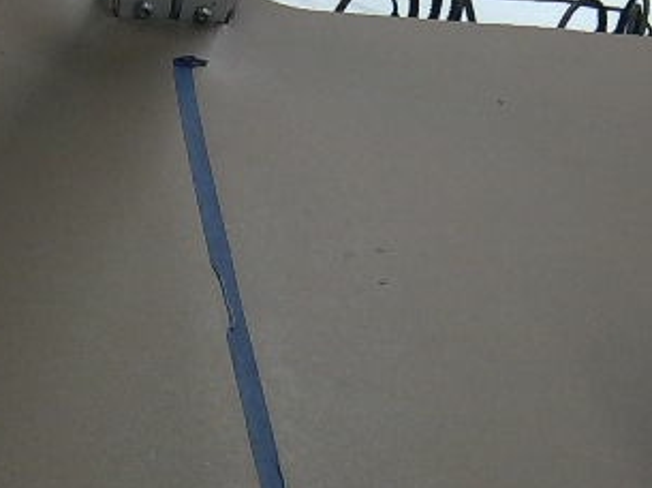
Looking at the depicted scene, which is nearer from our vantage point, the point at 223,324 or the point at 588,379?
the point at 223,324

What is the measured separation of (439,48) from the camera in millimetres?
609

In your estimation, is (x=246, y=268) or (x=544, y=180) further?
(x=544, y=180)

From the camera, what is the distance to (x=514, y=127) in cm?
57.1

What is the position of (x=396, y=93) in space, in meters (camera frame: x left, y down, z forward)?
(-0.039, -0.084, 0.565)

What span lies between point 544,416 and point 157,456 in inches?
6.68

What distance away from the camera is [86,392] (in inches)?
14.97

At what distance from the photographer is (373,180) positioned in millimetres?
510

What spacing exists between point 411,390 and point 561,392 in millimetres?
71

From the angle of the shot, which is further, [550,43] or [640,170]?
[550,43]

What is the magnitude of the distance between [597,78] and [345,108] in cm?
18.3

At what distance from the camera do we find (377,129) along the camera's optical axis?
54.0cm

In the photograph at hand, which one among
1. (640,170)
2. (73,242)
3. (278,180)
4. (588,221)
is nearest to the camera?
(73,242)

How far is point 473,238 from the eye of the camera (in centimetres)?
49.8

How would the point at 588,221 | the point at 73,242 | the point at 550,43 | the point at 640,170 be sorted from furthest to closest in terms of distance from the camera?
the point at 550,43 > the point at 640,170 > the point at 588,221 > the point at 73,242

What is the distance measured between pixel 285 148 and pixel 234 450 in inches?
7.23

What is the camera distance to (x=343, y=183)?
1.650ft

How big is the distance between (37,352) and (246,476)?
97 mm

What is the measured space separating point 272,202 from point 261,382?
10.7 centimetres

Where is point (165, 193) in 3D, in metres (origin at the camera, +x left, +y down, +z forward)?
(0.075, -0.023, 0.466)

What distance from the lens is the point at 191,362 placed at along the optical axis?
403mm

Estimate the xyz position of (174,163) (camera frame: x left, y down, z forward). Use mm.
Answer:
(73, -38, 482)

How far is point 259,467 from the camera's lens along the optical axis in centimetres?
37.6
